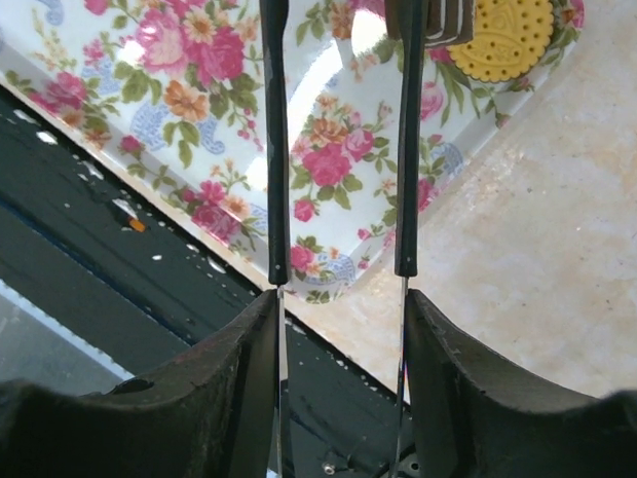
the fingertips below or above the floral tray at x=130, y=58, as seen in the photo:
below
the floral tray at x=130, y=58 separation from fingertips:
188 millimetres
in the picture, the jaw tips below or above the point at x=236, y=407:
above
